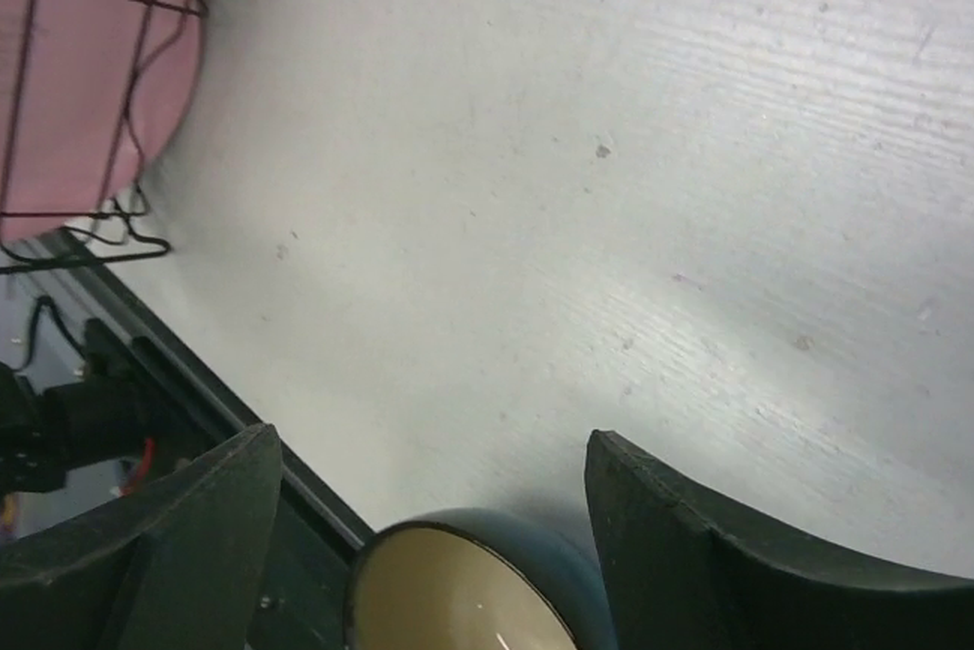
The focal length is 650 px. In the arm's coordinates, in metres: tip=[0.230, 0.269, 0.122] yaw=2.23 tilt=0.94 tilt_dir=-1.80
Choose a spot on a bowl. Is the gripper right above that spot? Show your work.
Bowl: at (482, 638)
Where the gripper would land: (644, 362)
Offset right in the image ≈ -0.062 m
Offset up in the image ≈ -0.133 m
Image right, in the arm's axes = (cos(yaw), sin(yaw)) = (cos(2.23), sin(2.23)) = (-0.612, 0.790)
Image up, in the arm's axes = (-sin(yaw), cos(yaw)) = (-0.790, -0.612)
Move = offset right · image right + offset up · image up = -0.062 · (-0.612, 0.790) + (-0.133) · (-0.790, -0.612) = (0.143, 0.032) m
New position = tip + move = (0.230, 0.269) + (0.143, 0.032) = (0.373, 0.301) m
Length of the move = √(0.143² + 0.032²) = 0.147 m
Lined up (within 0.02 m)? 0.147 ≥ 0.02, so no
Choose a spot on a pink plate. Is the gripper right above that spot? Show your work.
Pink plate: at (84, 29)
Where the gripper would land: (644, 362)
Offset right in the image ≈ -0.251 m
Offset up in the image ≈ 0.141 m
Image right, in the arm's axes = (cos(yaw), sin(yaw)) = (cos(2.23), sin(2.23)) = (-0.612, 0.790)
Image up, in the arm's axes = (-sin(yaw), cos(yaw)) = (-0.790, -0.612)
Move = offset right · image right + offset up · image up = -0.251 · (-0.612, 0.790) + 0.141 · (-0.790, -0.612) = (0.042, -0.285) m
New position = tip + move = (0.230, 0.269) + (0.042, -0.285) = (0.272, -0.016) m
Length of the move = √(0.042² + (-0.285)²) = 0.288 m
Lined up (within 0.02 m)? 0.288 ≥ 0.02, so no
